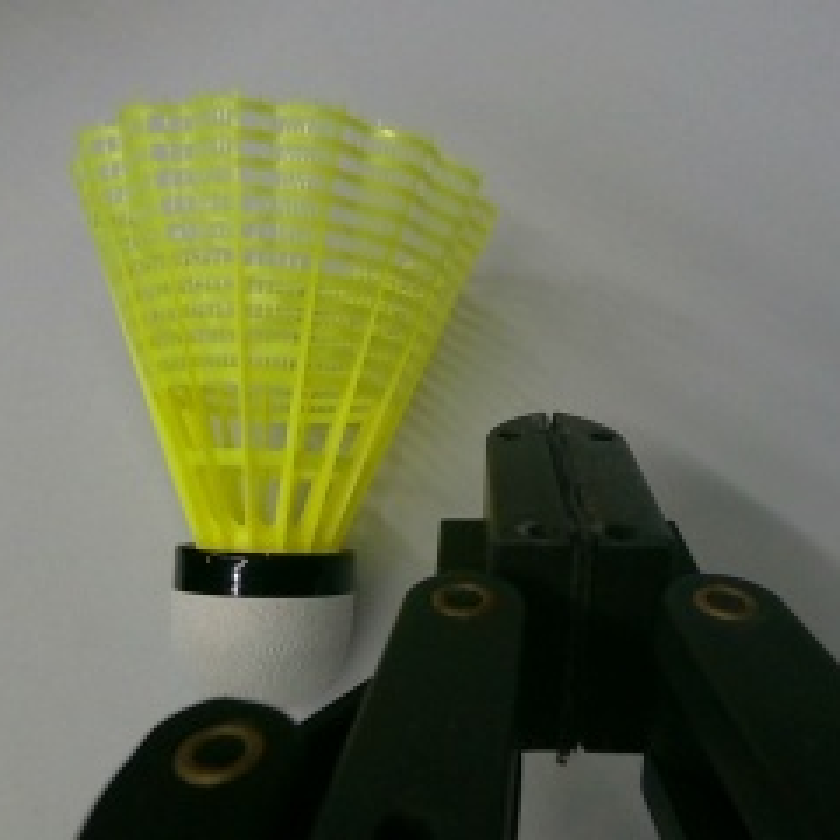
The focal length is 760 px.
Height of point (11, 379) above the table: 0.0cm.
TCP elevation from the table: 1.5cm.
